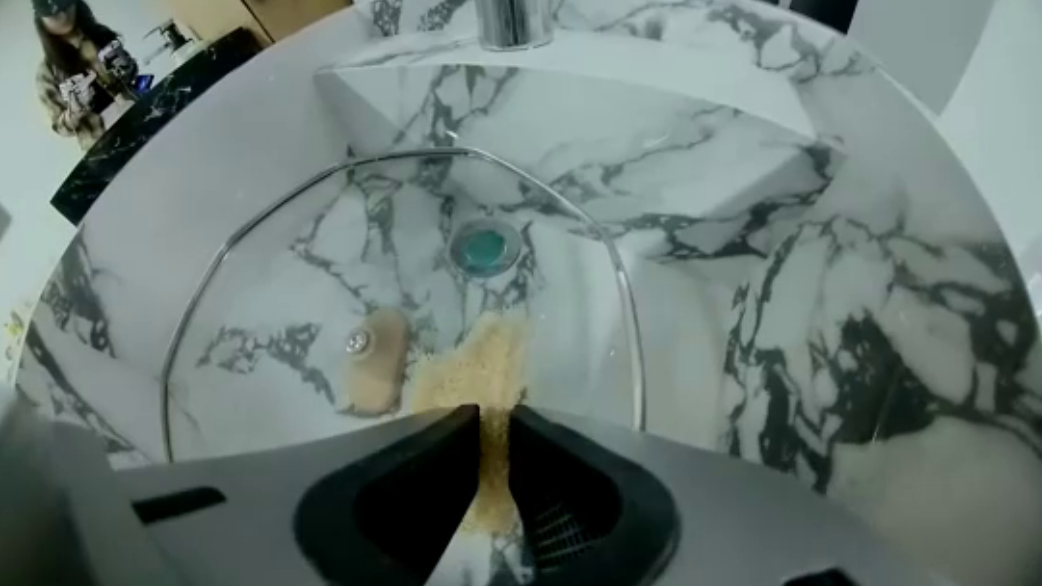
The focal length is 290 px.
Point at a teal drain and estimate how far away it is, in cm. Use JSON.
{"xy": [484, 247], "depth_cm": 23.8}
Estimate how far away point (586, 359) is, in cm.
17.5
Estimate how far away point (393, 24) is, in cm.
23.1
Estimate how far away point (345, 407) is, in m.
0.177
